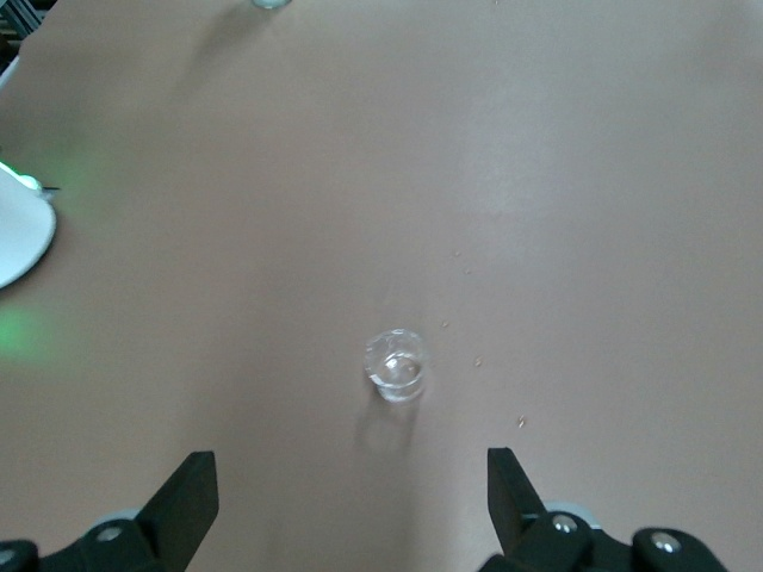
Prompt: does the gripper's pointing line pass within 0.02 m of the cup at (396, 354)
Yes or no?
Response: No

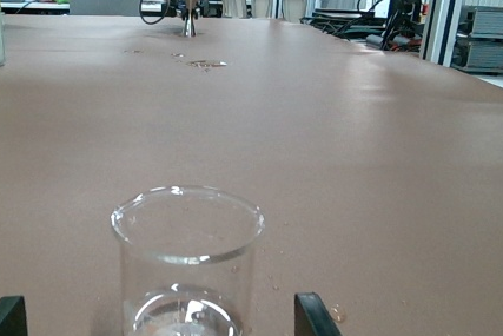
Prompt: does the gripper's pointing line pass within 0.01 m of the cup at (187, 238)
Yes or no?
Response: No

